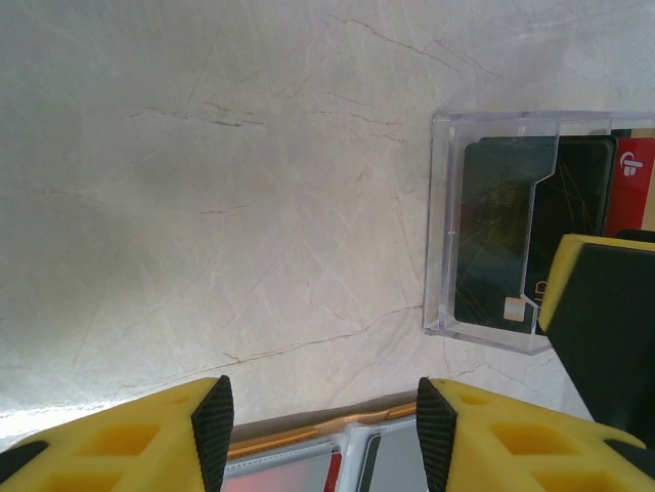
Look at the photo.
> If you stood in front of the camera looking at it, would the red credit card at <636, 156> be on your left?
Yes.
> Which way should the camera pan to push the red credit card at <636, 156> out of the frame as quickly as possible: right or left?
Left.
